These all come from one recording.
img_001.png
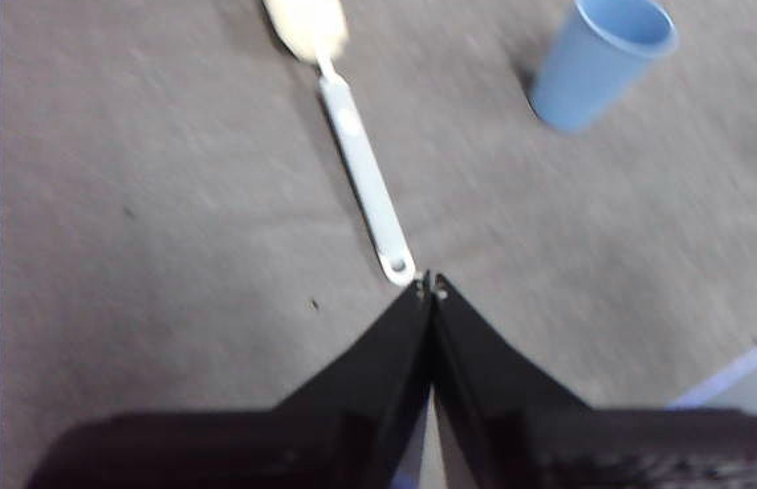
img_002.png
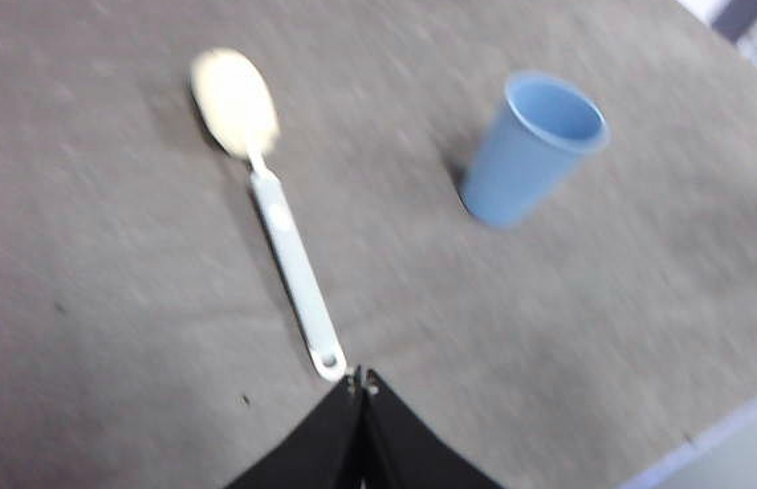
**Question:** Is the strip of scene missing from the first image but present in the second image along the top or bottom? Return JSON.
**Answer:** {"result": "top"}

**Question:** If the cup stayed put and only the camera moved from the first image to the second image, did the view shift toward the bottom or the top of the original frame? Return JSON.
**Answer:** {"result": "the top"}

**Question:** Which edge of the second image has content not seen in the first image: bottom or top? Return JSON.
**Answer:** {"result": "top"}

